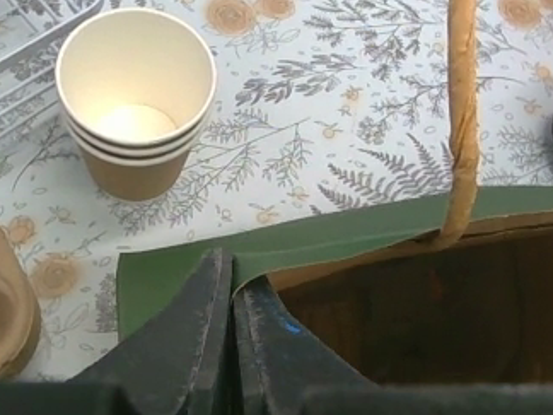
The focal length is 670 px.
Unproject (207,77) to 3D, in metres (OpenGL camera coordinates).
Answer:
(-0.039, 0.074, -0.378)

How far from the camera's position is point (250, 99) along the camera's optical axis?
0.509 m

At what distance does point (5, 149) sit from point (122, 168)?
0.128 meters

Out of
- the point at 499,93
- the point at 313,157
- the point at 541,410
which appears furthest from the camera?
the point at 499,93

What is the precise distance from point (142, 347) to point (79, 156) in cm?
39.4

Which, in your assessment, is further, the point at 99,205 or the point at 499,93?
the point at 499,93

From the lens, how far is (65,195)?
0.449 m

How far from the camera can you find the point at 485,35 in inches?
22.95

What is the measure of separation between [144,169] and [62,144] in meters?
0.114

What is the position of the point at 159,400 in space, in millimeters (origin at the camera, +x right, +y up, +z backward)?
(-12, -20, -71)

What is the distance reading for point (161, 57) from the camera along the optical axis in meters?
0.399

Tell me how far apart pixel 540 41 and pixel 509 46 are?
3.1cm

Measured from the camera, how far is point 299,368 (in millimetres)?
85

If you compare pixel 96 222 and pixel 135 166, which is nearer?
pixel 135 166

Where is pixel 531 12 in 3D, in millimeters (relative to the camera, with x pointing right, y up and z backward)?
(227, 174, -604)

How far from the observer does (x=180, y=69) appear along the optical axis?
1.312ft

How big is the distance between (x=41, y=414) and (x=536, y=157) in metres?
0.557

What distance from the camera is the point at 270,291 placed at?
0.118 meters

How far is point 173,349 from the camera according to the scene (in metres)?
0.090

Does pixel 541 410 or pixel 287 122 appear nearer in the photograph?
pixel 541 410

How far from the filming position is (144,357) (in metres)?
0.087

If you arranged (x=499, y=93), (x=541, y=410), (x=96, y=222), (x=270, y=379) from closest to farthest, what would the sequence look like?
(x=541, y=410)
(x=270, y=379)
(x=96, y=222)
(x=499, y=93)

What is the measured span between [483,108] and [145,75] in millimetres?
286
